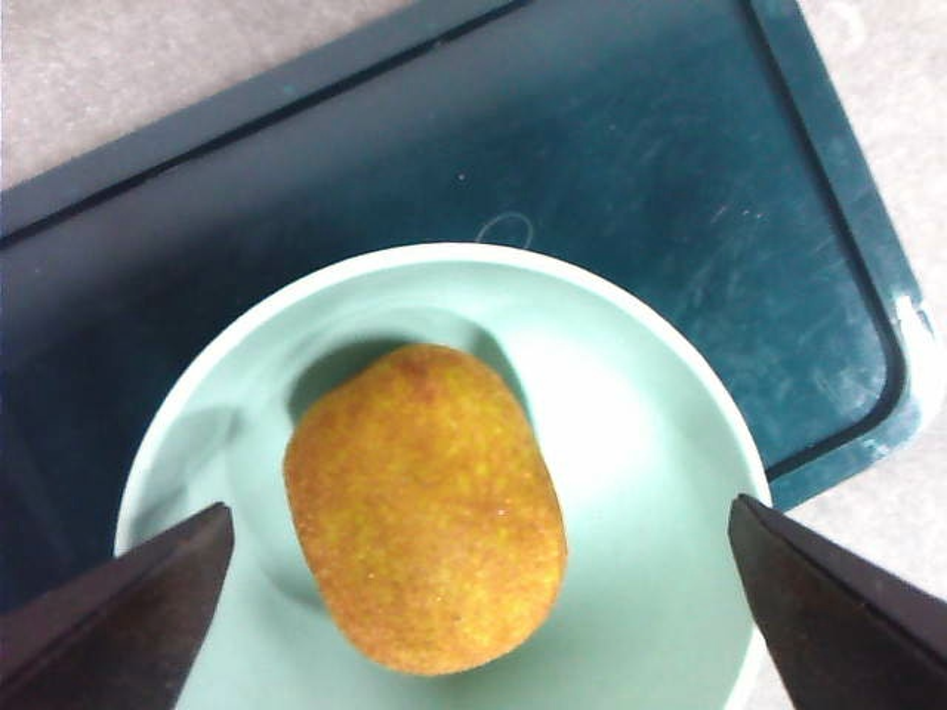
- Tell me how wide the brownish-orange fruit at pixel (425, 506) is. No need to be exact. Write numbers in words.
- six centimetres
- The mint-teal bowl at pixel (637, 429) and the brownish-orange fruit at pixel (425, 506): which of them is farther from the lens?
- the mint-teal bowl
